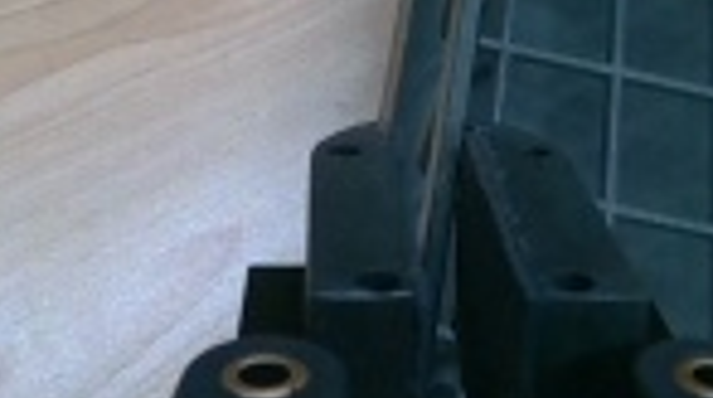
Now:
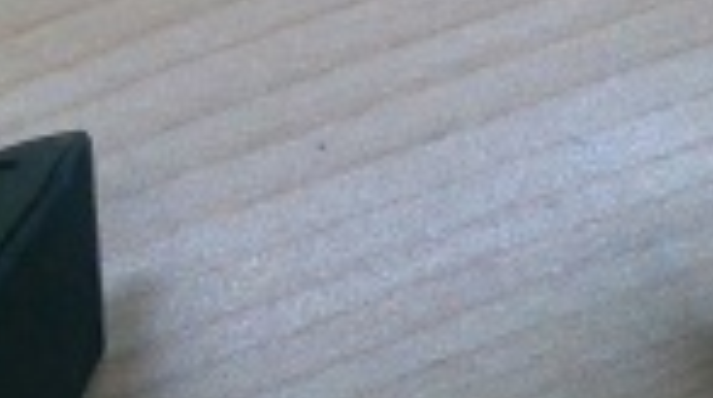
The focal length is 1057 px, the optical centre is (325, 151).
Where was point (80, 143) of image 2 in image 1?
on the gripper
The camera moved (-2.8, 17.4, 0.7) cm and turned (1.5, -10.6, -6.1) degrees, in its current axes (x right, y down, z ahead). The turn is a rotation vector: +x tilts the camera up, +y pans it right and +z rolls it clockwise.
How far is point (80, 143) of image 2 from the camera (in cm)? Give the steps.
Match in image 1: it moves with the camera, so can't triangulate
Depth ≈ 9.1 cm
